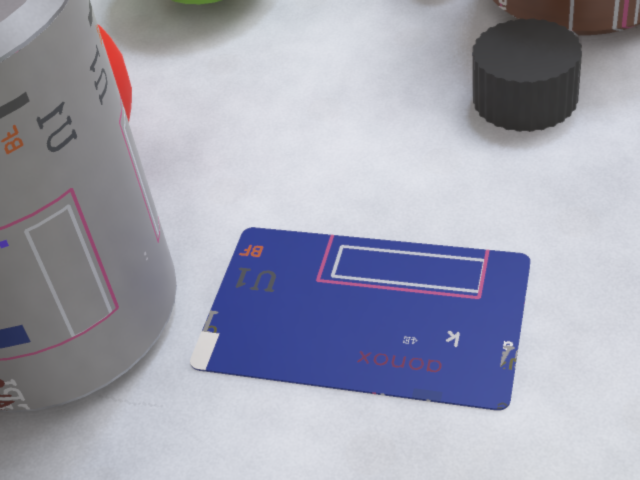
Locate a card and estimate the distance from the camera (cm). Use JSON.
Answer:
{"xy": [369, 317], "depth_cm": 28.4}

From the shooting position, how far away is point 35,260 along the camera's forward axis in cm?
23.7

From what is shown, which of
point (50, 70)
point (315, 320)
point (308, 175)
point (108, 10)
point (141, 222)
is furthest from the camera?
point (108, 10)

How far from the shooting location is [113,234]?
0.251 m

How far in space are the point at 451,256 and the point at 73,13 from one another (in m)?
0.129

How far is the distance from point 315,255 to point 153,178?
0.067m

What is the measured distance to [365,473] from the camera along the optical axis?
251 mm

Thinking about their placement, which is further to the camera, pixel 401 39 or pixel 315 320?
pixel 401 39

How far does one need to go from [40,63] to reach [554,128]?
0.582 feet

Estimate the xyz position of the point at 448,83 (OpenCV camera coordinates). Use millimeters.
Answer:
(44, -53, 353)

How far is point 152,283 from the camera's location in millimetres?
274

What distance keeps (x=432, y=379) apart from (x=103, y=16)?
22.0 centimetres

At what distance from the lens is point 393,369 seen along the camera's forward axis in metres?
0.271

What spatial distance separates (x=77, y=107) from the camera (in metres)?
0.227

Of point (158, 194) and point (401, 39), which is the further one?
point (401, 39)

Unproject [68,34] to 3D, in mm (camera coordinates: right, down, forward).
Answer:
(-53, -43, 219)

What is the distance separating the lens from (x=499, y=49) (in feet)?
1.084

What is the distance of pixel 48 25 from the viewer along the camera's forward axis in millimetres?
212
